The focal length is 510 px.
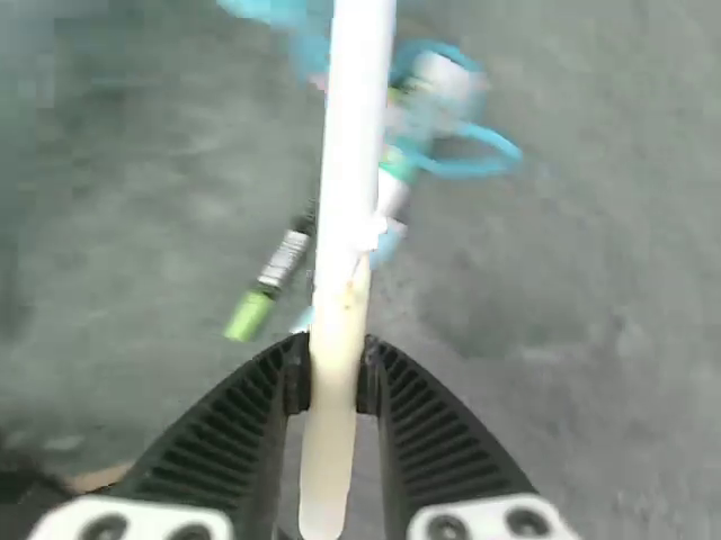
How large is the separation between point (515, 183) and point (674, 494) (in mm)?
198

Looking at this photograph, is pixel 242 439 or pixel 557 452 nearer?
pixel 242 439

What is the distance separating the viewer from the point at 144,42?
231 millimetres

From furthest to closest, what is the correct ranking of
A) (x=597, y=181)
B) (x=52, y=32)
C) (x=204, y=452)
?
1. (x=597, y=181)
2. (x=52, y=32)
3. (x=204, y=452)

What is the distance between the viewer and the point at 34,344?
0.23 meters

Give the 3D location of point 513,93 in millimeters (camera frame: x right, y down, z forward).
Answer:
(72, -89, 257)

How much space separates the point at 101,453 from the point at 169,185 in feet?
0.43

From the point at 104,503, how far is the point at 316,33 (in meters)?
0.22

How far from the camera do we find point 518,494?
8.2cm

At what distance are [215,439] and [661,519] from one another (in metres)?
0.29

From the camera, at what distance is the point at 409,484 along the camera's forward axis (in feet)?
0.28

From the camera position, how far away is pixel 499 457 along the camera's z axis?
0.09 m

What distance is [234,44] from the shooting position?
0.24 m

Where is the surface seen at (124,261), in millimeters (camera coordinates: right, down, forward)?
(-115, -4, 237)

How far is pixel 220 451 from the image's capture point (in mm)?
90

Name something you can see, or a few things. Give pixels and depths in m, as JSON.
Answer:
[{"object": "white pen", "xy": [350, 170], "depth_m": 0.117}]

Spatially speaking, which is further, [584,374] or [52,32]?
[584,374]

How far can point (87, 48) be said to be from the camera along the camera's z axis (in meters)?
0.23
